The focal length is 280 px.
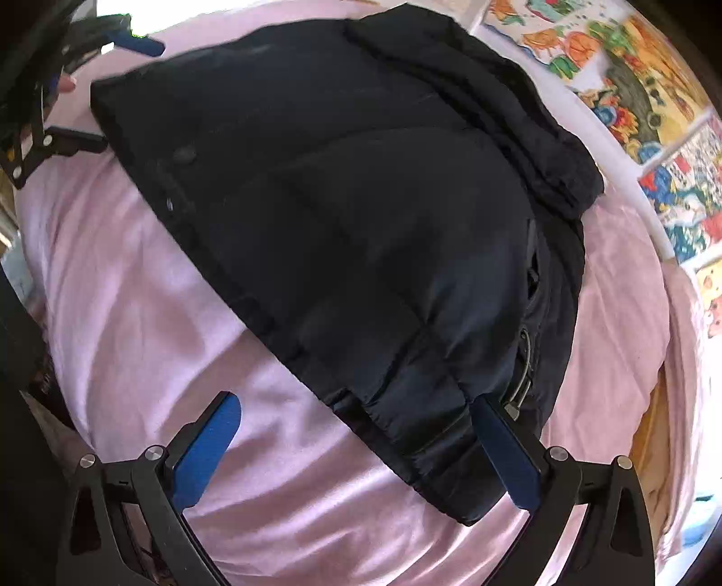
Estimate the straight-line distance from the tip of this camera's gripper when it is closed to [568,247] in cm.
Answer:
29.0

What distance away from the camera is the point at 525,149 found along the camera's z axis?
0.259m

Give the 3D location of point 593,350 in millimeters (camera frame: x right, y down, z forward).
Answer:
(250, 40, 212)

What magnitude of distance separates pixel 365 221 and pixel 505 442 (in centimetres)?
9.3

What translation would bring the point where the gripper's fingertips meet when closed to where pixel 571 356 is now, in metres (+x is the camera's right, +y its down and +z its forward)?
(0.208, 0.006, 0.079)

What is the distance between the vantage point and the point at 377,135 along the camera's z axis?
0.113m

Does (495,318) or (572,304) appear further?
(572,304)

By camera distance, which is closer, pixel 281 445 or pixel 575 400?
pixel 281 445

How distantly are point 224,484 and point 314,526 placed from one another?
0.158 feet

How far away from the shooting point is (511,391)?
0.431 ft

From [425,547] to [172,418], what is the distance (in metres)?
0.147

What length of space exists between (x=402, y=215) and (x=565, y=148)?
1.236 feet

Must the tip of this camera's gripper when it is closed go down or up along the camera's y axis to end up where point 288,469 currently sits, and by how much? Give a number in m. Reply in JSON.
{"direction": "down", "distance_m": 0.036}

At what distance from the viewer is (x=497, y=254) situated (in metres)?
0.118

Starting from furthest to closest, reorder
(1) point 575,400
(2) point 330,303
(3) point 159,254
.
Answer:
(1) point 575,400
(3) point 159,254
(2) point 330,303

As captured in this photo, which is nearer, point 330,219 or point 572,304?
point 330,219

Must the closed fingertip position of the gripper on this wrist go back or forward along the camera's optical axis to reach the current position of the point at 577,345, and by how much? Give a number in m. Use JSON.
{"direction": "forward", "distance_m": 0.085}

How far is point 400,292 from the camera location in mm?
100

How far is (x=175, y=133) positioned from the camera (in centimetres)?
10.5

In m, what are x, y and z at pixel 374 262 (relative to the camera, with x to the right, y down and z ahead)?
(0.007, -0.018, 0.100)

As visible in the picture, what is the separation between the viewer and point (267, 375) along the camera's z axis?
0.120m

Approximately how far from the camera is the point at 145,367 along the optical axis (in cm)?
10.6

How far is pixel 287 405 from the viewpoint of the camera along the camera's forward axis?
0.392ft

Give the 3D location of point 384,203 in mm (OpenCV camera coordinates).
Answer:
(11, -43, 103)

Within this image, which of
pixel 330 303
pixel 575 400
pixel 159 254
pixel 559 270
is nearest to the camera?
pixel 330 303

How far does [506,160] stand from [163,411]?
396mm

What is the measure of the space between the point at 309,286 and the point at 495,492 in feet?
0.466
